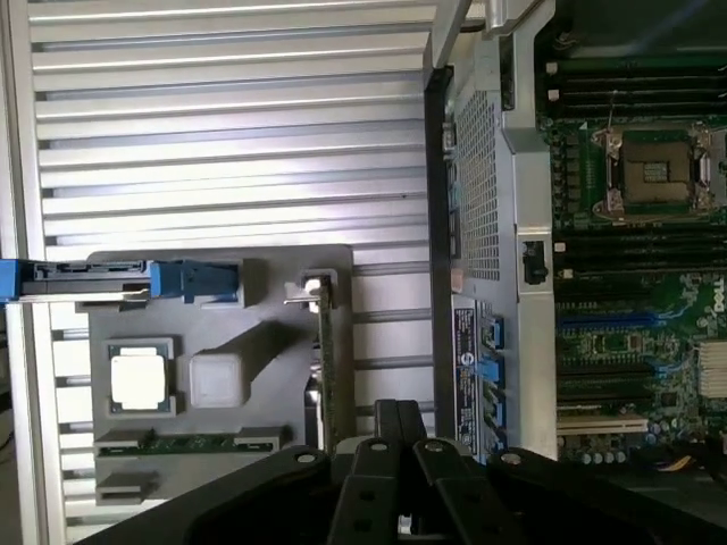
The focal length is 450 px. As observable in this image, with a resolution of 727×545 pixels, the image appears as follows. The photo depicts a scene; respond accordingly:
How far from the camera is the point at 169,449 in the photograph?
0.347 metres

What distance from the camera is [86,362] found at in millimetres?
373

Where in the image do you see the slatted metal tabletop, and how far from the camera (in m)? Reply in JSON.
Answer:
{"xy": [228, 126], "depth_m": 0.371}

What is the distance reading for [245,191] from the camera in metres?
0.373

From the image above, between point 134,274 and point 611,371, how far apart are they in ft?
1.134

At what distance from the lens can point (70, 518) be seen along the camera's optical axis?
379mm

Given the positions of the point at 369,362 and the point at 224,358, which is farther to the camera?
the point at 369,362

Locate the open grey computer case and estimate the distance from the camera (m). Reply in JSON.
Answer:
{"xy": [511, 227], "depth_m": 0.206}

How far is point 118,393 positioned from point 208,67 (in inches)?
10.83

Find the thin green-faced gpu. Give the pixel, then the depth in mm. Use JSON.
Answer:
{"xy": [327, 353], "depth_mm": 305}

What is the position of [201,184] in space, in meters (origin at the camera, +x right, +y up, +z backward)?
(-0.135, 0.078, -0.373)

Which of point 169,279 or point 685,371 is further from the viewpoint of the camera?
point 685,371

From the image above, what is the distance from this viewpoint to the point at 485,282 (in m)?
0.256

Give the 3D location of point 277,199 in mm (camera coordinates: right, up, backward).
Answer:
(-71, 65, -373)

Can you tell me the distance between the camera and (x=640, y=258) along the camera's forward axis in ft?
1.143

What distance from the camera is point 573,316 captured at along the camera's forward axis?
13.84 inches

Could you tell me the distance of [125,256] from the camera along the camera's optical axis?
1.216ft

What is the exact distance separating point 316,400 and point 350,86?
25.0 centimetres

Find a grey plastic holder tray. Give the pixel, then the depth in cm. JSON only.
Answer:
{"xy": [273, 400], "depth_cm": 36.9}

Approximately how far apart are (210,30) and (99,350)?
28.0 centimetres

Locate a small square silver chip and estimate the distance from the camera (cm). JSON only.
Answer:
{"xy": [140, 378], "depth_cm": 35.3}

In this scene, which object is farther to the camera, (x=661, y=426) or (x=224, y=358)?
(x=661, y=426)
